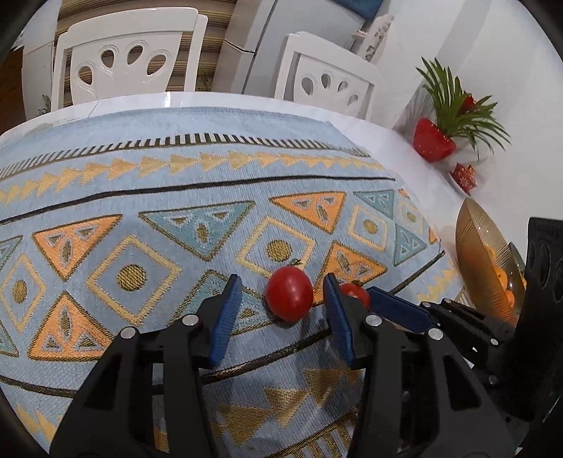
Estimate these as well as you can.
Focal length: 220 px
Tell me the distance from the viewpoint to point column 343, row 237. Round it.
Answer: 18 cm
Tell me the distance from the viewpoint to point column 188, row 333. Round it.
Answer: 7 cm
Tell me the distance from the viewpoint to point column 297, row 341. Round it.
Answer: 12 cm
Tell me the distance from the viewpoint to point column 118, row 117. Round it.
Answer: 20 cm
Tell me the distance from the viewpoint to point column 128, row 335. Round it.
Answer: 6 cm
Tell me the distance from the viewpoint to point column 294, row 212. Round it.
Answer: 18 cm
